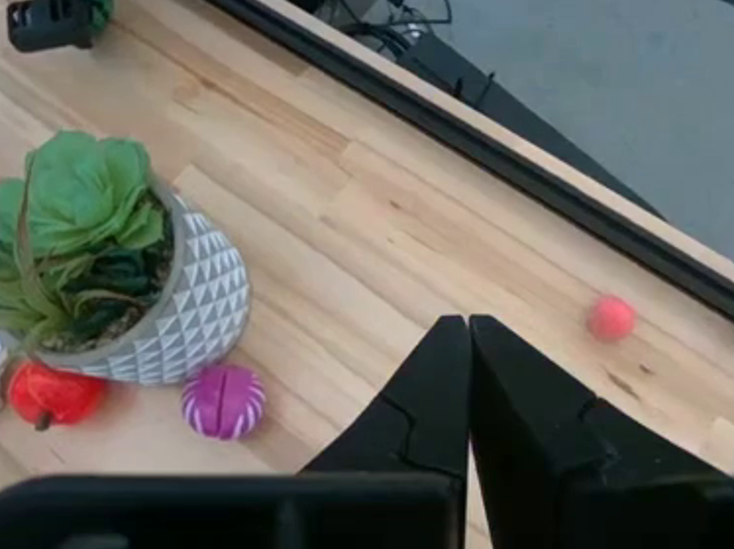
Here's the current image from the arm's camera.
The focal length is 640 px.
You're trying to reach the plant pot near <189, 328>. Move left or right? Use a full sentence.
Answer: Measured against the claw, the plant pot near <189, 328> lies left.
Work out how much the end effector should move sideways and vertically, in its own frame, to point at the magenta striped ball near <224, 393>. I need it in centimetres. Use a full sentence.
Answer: To center the magenta striped ball near <224, 393> on the tool axis, the gripper moves 13.7 centimetres to the left and 19.5 centimetres down.
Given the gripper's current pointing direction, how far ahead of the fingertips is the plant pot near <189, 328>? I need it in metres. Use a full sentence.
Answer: Looking down the gripper's axis, the fingertips are behind the plant pot near <189, 328> by 0.262 metres.
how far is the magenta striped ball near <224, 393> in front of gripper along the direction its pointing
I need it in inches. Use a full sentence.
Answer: The approach depth from the fingertips to the magenta striped ball near <224, 393> is about 10.6 inches.
